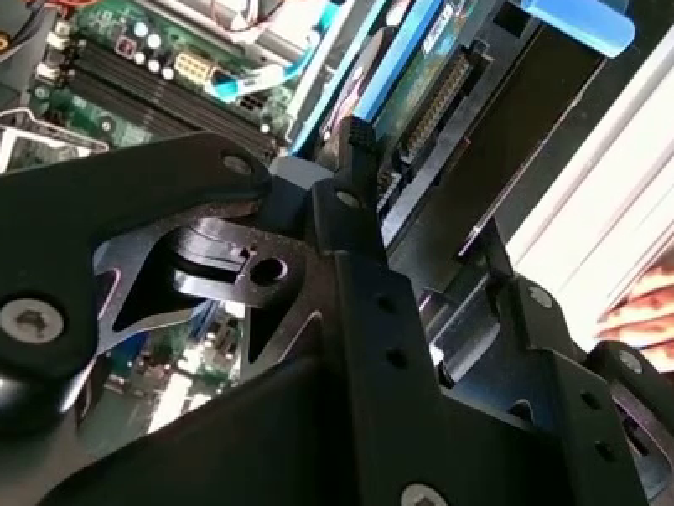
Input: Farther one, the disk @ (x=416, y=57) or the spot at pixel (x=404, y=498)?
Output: the disk @ (x=416, y=57)
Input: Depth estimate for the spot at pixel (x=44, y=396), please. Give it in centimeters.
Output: 6.7 centimeters
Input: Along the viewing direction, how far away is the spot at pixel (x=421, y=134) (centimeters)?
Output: 14.1 centimeters
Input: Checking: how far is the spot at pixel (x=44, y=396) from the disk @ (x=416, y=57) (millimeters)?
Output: 122 millimeters
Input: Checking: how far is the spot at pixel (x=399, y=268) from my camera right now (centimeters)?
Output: 15.0 centimeters
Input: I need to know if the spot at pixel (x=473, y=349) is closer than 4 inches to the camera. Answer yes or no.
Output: no
